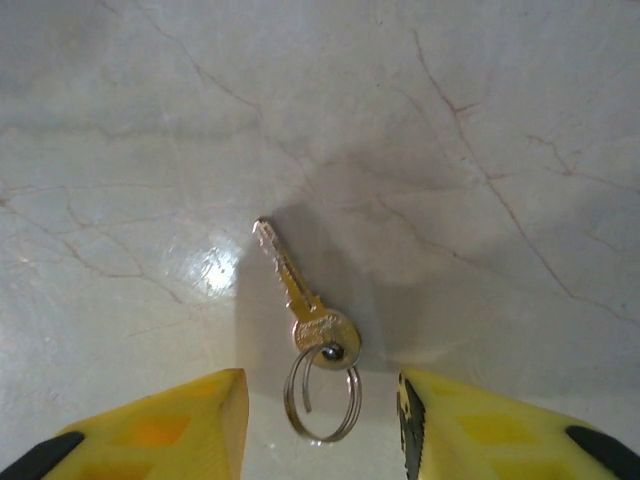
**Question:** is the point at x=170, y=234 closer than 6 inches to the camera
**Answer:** Yes.

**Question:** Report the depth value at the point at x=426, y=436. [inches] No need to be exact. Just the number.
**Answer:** 3

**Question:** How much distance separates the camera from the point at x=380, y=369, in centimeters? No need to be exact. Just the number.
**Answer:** 9

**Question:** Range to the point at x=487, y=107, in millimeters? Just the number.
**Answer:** 73

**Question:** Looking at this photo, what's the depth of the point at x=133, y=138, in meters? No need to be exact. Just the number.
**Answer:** 0.09

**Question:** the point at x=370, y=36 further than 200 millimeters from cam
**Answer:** No.

